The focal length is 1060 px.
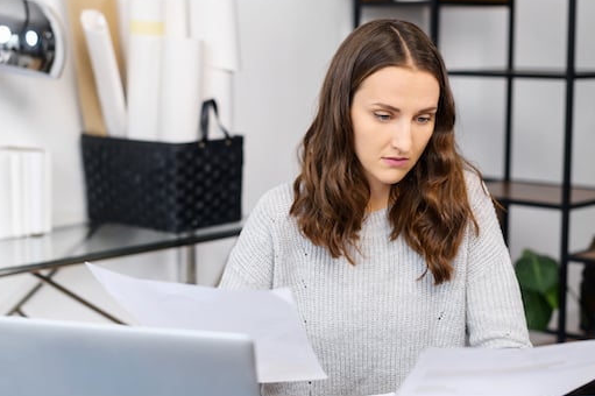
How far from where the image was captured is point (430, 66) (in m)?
1.72

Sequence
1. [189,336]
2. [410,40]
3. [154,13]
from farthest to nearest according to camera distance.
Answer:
[154,13] → [410,40] → [189,336]

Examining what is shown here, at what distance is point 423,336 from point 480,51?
7.02 feet

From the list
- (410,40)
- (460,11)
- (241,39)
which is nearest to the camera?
(410,40)

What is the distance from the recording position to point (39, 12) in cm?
227

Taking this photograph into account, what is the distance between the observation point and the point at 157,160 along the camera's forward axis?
253 centimetres

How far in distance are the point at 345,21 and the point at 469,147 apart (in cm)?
70

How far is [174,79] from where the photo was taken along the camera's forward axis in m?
2.51

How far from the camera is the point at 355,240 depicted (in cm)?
185

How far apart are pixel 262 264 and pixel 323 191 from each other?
17 cm

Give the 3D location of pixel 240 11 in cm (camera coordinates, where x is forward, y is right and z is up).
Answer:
(307, -16, 54)

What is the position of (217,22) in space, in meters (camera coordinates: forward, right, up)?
(2.68, -0.20, 0.44)

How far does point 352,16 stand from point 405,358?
6.07 ft

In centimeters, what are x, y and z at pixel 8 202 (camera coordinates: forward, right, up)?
(242, -65, -1)

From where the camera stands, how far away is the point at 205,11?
268cm

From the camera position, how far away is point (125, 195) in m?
2.63

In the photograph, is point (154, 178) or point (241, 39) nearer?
point (154, 178)

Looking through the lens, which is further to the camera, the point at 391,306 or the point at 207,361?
the point at 391,306

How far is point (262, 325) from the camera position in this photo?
130cm

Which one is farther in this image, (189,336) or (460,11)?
(460,11)

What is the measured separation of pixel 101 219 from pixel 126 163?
0.20m

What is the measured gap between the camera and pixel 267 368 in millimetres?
1357

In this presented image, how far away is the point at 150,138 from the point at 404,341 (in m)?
1.00
